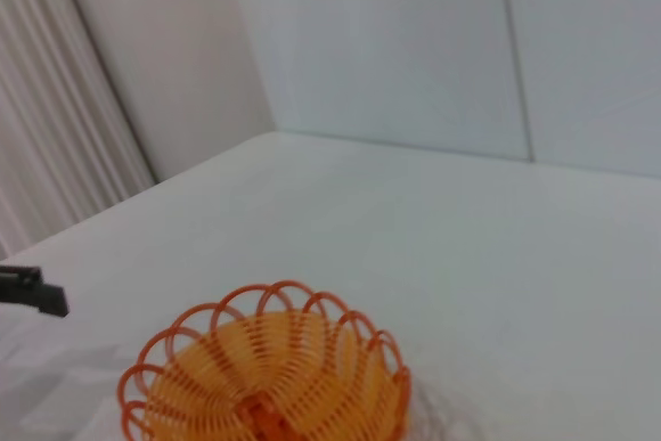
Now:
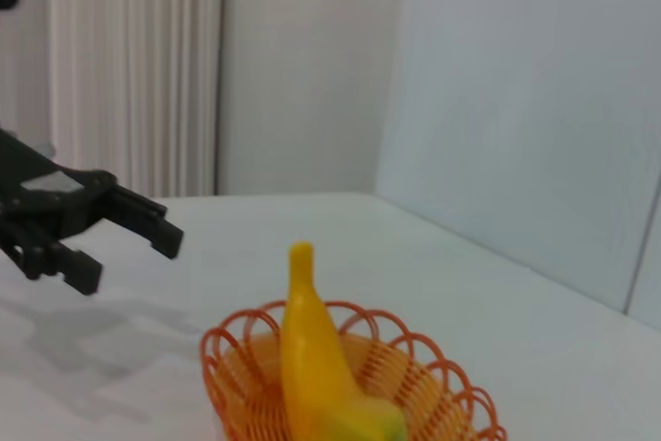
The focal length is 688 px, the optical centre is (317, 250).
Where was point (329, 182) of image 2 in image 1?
[240, 124]
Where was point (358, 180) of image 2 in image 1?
[264, 112]
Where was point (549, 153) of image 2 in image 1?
[407, 30]
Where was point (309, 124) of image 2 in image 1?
[197, 74]
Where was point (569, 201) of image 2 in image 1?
[443, 71]
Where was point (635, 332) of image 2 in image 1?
[544, 176]
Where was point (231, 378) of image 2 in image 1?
[164, 407]
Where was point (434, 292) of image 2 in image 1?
[350, 215]
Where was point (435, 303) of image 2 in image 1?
[353, 227]
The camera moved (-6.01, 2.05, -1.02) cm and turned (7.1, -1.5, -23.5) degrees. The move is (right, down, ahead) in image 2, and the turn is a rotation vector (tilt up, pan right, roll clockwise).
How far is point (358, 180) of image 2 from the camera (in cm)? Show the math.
Same point in image 1: (264, 112)
Lens distortion: small
With the camera's turn undone = (264, 112) rotated by (-7.1, 1.5, 23.5) degrees = (324, 191)
Parallax in x = 324 - 358 = -34 px
Pixels from centre = 324 - 317 = 7 px
Depth = (focal length * move right - pixels from centre * move ahead) / parallax = (688 * (-6.01) - 7 * (-1.02)) / (-34) = (-4134.88 - (-7.14)) / (-34) = -4127.74 / (-34) = 121.4 cm
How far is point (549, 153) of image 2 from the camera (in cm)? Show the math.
Same point in image 1: (407, 30)
Lens distortion: small
With the camera's turn undone = (407, 30) rotated by (-7.1, 1.5, 23.5) degrees = (484, 174)
Parallax in x = 484 - 549 = -65 px
Pixels from centre = 484 - 317 = 167 px
Depth = (focal length * move right - pixels from centre * move ahead) / parallax = (688 * (-6.01) - 167 * (-1.02)) / (-65) = (-4134.88 - (-170.34)) / (-65) = -3964.54 / (-65) = 61.0 cm
